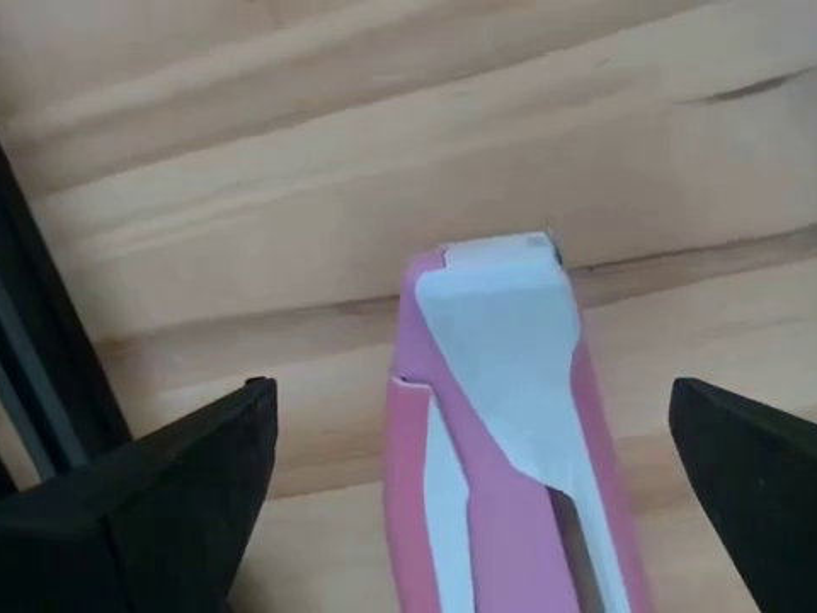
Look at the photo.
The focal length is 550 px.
Query: As viewed from the wrist camera, by how much is the pink stapler at (497, 433) above or below the gripper's line in millimetres? Reply in plain English.
Result: 16mm down relative to the gripper axis.
Query: Which side of the fingers is the pink stapler at (497, 433) on, and how far over in millimetres? Reply in plain English.
Result: Roughly 5mm to the right for the pink stapler at (497, 433).
Query: Forward distance along the approach axis, fingertips to the pink stapler at (497, 433) in millimetres? Reply in plain English.
Result: Approximately 17mm.
